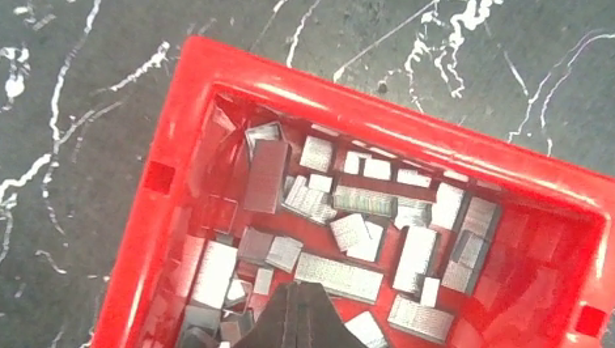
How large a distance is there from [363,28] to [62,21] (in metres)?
0.112

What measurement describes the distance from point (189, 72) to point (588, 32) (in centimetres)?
15.6

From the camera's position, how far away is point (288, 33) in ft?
0.700

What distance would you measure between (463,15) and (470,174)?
0.095 meters

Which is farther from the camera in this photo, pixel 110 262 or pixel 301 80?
pixel 110 262

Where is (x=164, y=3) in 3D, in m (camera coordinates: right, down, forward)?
(-0.053, -0.063, 0.213)

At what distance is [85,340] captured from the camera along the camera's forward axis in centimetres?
21.8

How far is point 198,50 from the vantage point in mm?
135

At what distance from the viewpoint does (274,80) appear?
0.445 feet

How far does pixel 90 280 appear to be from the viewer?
21.7 cm

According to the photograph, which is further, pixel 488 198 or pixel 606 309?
pixel 488 198

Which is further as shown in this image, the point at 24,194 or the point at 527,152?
the point at 24,194

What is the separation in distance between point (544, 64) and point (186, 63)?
142 mm

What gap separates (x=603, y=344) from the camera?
0.217m

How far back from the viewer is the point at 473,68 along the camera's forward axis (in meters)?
0.214

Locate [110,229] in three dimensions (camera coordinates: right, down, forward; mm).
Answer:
(-75, 21, 216)

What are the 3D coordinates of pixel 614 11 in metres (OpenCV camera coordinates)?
(0.114, -0.060, 0.213)

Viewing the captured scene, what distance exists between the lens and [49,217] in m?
0.216

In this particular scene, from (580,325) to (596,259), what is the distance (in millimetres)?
17

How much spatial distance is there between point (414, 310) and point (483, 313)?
0.089ft

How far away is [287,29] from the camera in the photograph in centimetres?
21.3
